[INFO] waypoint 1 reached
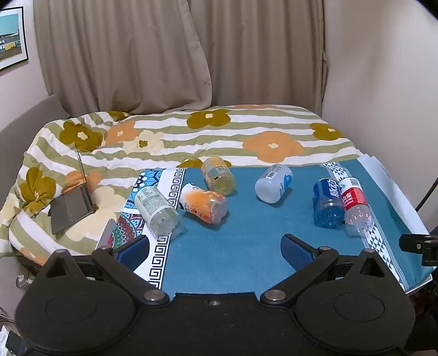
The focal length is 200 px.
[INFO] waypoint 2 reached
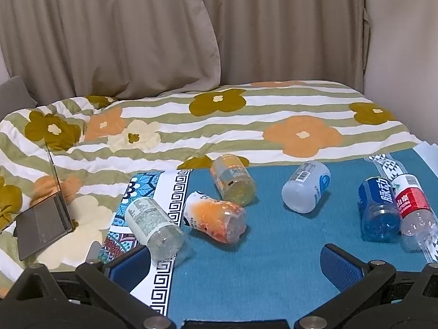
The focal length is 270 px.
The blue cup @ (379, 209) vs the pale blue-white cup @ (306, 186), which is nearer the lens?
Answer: blue cup
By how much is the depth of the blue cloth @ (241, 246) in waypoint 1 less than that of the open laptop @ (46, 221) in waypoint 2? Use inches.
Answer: 13.5
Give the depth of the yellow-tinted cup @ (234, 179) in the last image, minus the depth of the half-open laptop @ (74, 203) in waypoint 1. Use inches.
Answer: -12.5
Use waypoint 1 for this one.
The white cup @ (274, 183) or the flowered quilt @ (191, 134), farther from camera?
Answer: flowered quilt
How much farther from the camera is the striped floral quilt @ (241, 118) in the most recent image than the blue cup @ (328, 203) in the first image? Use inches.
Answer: 28.7
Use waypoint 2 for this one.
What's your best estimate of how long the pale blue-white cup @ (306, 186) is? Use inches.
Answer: 3.7
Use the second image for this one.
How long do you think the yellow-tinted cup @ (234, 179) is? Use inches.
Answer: 3.8
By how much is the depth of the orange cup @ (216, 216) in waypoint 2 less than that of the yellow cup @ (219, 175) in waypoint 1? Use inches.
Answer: 2.3
